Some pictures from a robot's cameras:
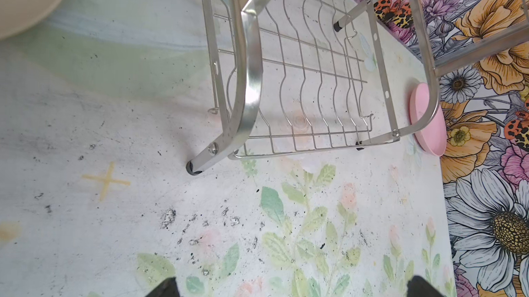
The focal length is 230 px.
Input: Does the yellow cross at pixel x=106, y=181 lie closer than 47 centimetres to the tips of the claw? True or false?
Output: True
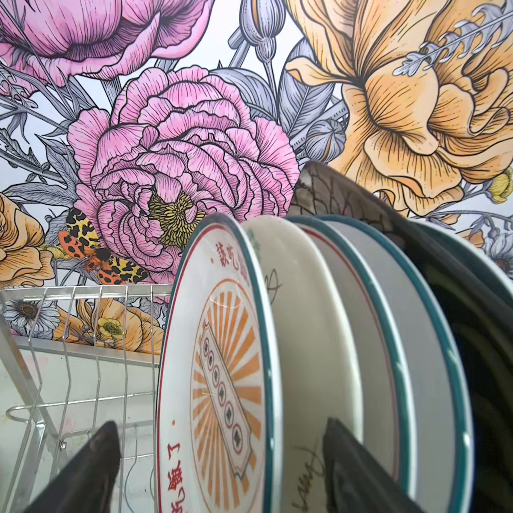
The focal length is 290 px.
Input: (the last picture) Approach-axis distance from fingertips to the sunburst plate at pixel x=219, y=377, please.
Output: Projected onto the approach axis, the distance from the fingertips to the sunburst plate at pixel x=219, y=377 comes to 4.5 centimetres.
